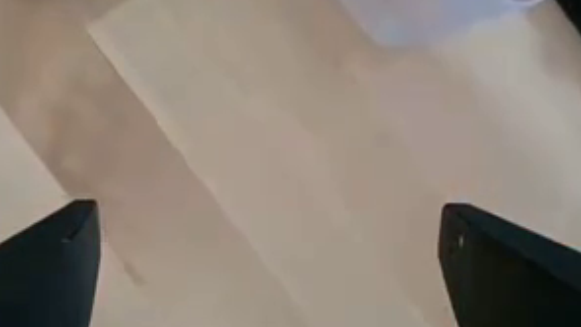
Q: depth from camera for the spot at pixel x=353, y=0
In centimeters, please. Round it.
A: 31
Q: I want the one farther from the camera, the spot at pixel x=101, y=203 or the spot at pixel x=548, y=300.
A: spot at pixel x=101, y=203
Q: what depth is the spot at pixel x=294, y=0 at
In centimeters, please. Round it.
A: 31
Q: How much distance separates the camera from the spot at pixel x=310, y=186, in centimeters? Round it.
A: 29
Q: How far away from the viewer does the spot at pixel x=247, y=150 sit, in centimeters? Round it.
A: 28
